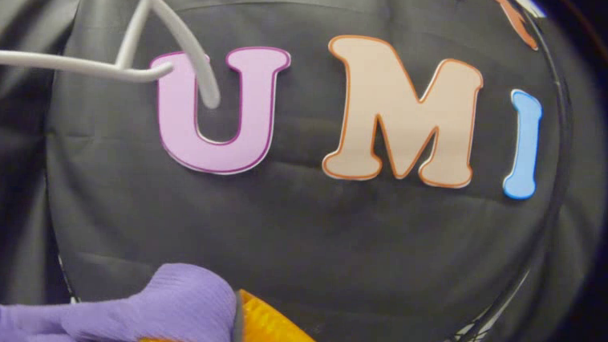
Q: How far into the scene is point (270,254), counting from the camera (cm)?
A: 53.6 cm.
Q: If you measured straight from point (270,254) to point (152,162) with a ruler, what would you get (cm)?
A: 36.1 cm.
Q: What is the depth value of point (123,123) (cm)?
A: 48.1 cm.
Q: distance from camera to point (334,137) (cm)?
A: 48.9 cm.
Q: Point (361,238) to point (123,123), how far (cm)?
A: 62.9 cm.
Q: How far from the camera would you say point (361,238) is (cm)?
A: 53.6 cm.
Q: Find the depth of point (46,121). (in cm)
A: 44.2 cm.
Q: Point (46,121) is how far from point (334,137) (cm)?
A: 79.4 cm.
